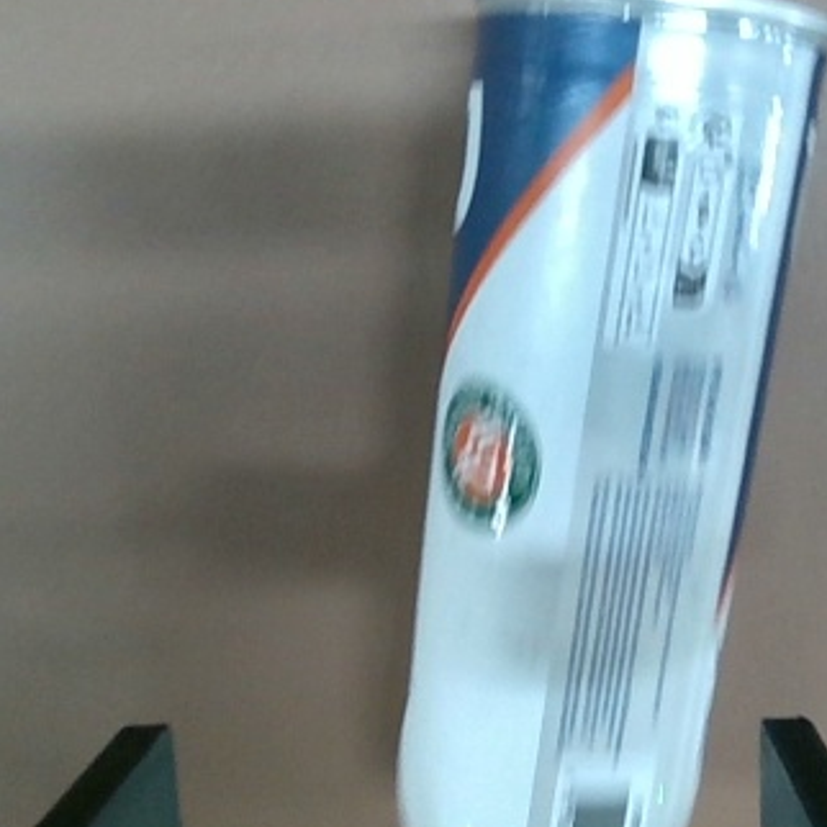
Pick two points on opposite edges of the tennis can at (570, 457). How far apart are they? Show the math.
Real span ≈ 6.7 cm
Endpoints: (431, 434), (748, 487)
Span in the image = √((748 - 431)² + (487 - 434)²) = 321 px
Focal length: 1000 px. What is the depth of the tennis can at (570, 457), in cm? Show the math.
Depth = focal length × real span / span in the image = 1000 × 6.7 / 321 = 20.9 cm
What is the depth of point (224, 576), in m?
0.281
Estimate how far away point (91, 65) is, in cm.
24.8
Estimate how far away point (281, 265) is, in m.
0.260
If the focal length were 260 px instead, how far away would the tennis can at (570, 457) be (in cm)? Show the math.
Depth = focal length × real span / span in the image = 260 × 6.7 / 321 = 5.4 cm
